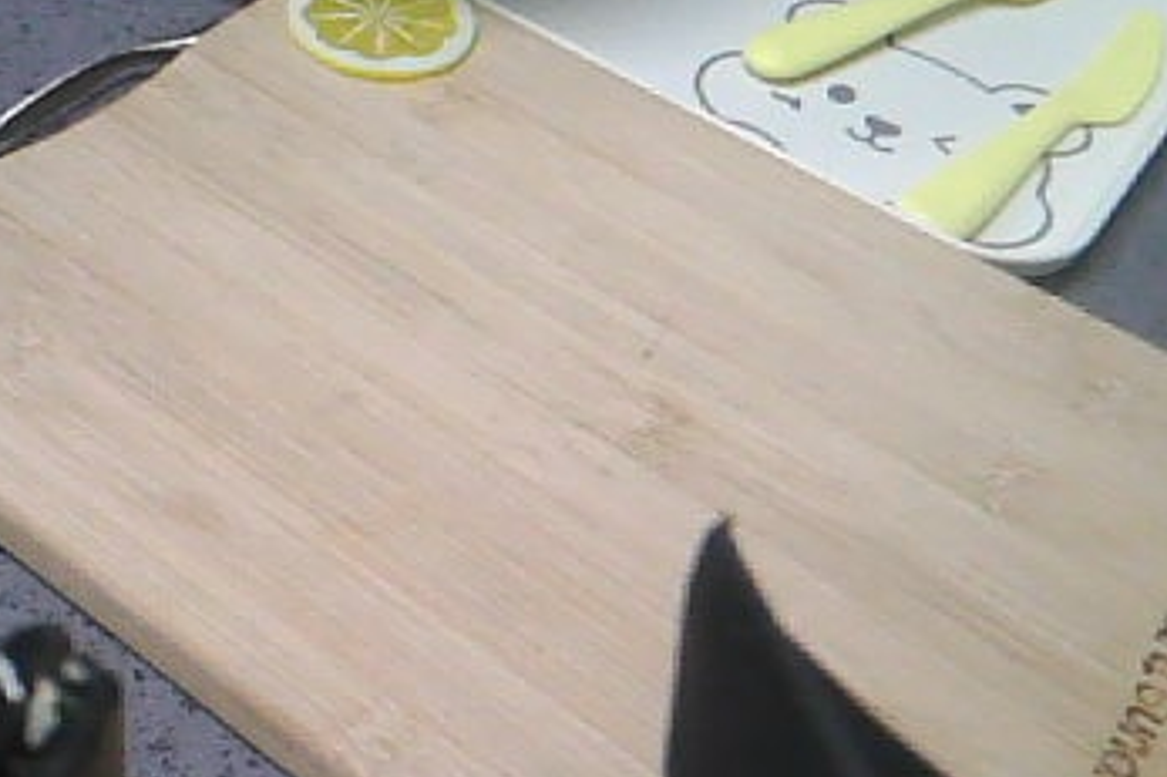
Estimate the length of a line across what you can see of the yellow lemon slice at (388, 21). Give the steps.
True size ≈ 5.7 cm
Edge pixels: (290, 21), (475, 21)
Size in pixels = 475 - 290 = 185 px
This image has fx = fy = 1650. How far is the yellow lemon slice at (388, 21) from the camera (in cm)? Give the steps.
Distance from the camera = focal length * true size / size in pixels = 1650 * 5.7 / 185 = 50.8 cm
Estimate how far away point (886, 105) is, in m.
0.527
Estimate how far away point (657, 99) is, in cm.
49.4
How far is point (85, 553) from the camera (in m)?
0.357
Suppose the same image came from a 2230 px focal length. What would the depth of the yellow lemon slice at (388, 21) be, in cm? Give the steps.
Distance from the camera = focal length * true size / size in pixels = 2230 * 5.7 / 185 = 68.7 cm
